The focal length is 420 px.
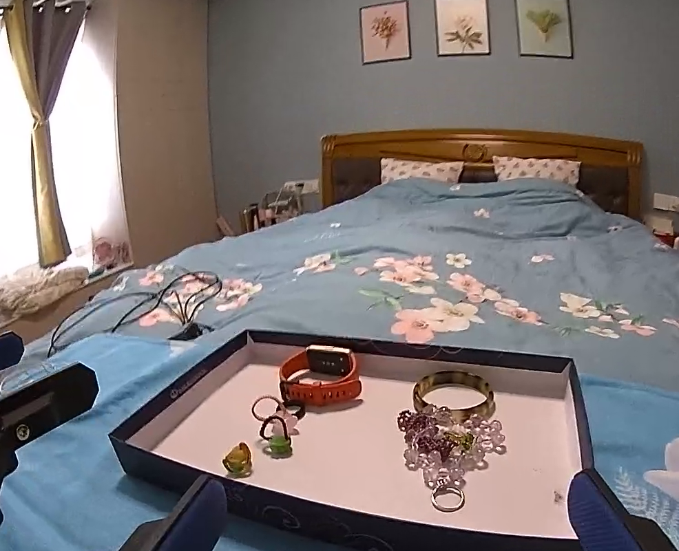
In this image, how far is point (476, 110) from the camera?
6.990 feet

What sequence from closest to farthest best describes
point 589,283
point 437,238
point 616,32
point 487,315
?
point 487,315 → point 589,283 → point 437,238 → point 616,32

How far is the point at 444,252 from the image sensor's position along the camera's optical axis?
97.6 centimetres

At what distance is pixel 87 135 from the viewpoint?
7.490ft

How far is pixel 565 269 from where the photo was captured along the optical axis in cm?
97.0

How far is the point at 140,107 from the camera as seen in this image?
2316 millimetres

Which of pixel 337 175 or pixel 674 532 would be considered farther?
pixel 337 175

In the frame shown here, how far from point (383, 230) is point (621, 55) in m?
1.80

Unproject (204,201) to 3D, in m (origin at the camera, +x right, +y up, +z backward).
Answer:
(-0.973, 0.560, -2.925)

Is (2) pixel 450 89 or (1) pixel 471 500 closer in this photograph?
(1) pixel 471 500

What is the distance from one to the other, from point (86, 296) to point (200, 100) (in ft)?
5.13

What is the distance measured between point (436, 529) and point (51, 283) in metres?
2.35

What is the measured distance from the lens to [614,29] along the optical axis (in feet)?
5.42

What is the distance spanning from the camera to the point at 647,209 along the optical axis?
1829mm

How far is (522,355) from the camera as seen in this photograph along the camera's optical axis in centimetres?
30.5

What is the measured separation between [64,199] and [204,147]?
1.06 m

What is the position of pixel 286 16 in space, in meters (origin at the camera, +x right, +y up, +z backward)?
(-0.404, 1.752, -2.432)
